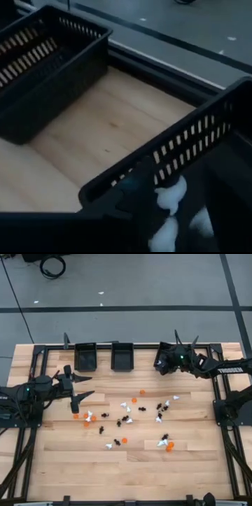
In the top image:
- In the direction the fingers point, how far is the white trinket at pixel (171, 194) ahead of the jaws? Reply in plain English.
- Ignoring sideways offset, the white trinket at pixel (171, 194) is ahead of the fingertips along the gripper's axis by 5.0 centimeters.
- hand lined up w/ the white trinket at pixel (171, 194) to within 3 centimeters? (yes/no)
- no
